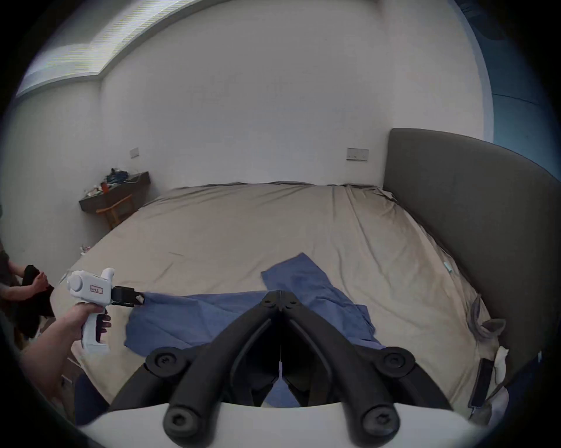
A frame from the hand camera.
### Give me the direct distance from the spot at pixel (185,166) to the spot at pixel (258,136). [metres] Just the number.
0.73

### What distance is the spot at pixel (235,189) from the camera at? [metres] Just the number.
1.23

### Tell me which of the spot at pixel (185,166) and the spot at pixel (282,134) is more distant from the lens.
spot at pixel (185,166)

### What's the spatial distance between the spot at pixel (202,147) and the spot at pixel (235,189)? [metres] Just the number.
0.48

